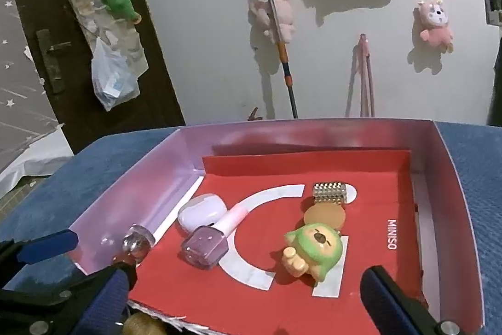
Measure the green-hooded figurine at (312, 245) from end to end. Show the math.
Real size ≈ 3.9 cm
Edges: (310, 274), (315, 223)
Size in pixels = √((315 - 310)² + (274 - 223)²) = 51 px
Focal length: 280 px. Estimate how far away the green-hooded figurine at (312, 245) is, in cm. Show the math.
Distance from the camera = focal length × real size / size in pixels = 280 × 3.9 / 51 = 21.4 cm
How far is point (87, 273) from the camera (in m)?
0.246
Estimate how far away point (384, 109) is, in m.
1.280
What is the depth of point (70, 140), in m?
0.891
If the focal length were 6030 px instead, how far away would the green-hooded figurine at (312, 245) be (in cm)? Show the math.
Distance from the camera = focal length × real size / size in pixels = 6030 × 3.9 / 51 = 461.1 cm
